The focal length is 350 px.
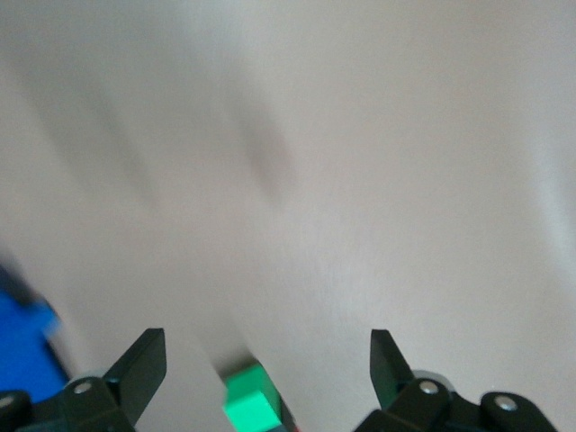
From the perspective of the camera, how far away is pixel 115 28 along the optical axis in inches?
9.26

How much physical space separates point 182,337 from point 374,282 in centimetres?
16.6

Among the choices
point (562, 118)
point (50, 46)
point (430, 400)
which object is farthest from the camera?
point (562, 118)

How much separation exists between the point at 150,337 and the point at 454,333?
0.867ft

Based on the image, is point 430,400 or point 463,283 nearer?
point 430,400

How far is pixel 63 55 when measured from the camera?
0.236m

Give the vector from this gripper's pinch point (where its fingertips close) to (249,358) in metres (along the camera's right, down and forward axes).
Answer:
(-0.024, 0.055, 0.131)

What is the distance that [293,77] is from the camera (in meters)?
0.249

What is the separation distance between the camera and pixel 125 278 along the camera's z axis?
270 millimetres

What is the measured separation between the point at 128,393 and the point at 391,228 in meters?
0.220

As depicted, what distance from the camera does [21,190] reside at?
249mm

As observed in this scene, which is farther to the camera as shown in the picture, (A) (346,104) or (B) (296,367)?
(B) (296,367)

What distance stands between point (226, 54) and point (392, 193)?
0.161m

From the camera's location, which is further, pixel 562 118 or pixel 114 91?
pixel 562 118

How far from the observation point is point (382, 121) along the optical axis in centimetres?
26.3

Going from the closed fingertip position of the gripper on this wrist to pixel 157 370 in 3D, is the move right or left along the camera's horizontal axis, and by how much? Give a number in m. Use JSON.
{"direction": "left", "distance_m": 0.044}

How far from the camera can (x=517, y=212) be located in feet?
0.941

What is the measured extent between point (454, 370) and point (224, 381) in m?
0.205

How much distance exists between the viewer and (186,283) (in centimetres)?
27.7

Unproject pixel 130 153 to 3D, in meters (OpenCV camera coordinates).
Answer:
(-0.117, -0.048, 0.252)

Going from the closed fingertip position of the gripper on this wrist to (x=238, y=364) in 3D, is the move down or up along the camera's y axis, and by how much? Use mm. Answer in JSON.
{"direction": "down", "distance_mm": 61}

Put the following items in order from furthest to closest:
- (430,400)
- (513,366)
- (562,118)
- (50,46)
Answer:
(513,366), (562,118), (50,46), (430,400)

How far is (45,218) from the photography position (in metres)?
0.255

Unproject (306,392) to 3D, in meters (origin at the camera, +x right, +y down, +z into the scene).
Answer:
(0.014, 0.152, 0.305)

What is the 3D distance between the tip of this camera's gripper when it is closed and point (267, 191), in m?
0.134

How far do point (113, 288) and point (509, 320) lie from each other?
1.100ft

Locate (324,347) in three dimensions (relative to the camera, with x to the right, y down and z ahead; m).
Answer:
(0.029, 0.110, 0.299)
